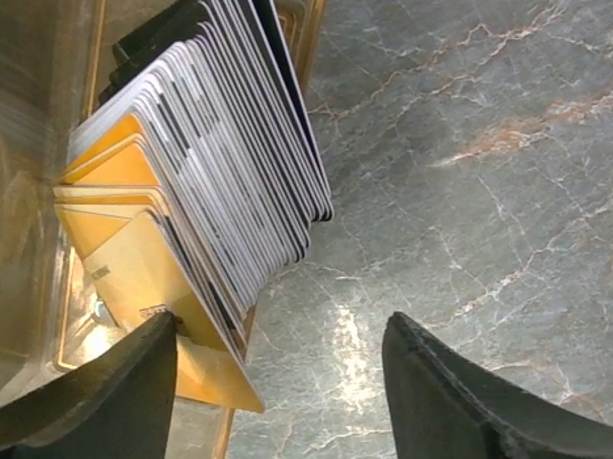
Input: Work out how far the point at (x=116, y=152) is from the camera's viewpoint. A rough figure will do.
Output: 12 cm
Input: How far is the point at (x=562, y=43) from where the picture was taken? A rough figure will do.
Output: 19 cm
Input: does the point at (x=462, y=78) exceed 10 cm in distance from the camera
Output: yes
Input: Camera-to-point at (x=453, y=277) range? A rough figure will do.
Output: 20 cm
